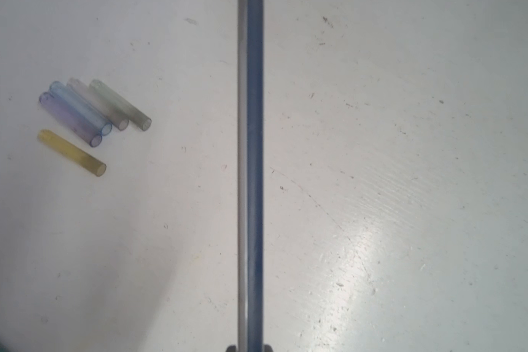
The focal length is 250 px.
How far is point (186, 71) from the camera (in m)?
0.199
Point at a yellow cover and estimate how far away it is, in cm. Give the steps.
Pixel: (72, 153)
Edge pixels: (39, 132), (104, 172)
Span in pixels = sqrt((104 - 39)^2 + (172 - 132)^2) = 76 px
Actual span ≈ 5.6 cm
Depth = focal length * actual span / span in pixels = 250 * 5.6 / 76 = 18.4 cm
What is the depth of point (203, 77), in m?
0.200
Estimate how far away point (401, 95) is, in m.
0.213
